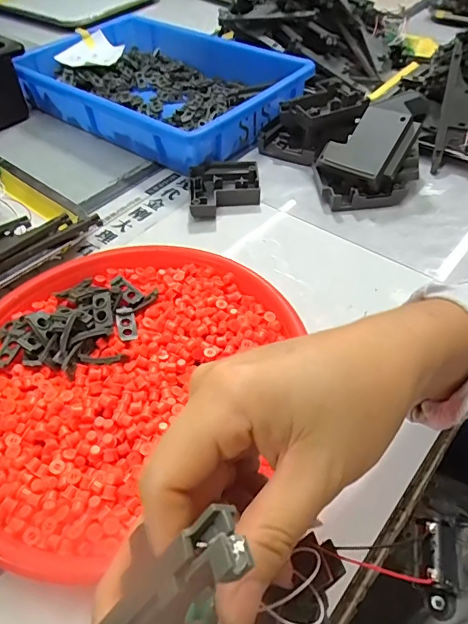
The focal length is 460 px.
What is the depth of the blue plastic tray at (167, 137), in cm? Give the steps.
Edge pixels: (18, 57), (268, 122)
Physical size ~ 35.8 cm
Size in pixels = sqrt((268 - 18)**2 + (122 - 57)**2) = 258 px
Depth = focal length * physical size / size in pixels = 460 * 35.8 / 258 = 63.8 cm
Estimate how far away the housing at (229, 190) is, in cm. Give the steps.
Edge pixels: (189, 190), (260, 190)
Physical size ~ 7.6 cm
Size in pixels = 260 - 189 = 71 px
Depth = focal length * physical size / size in pixels = 460 * 7.6 / 71 = 49.2 cm
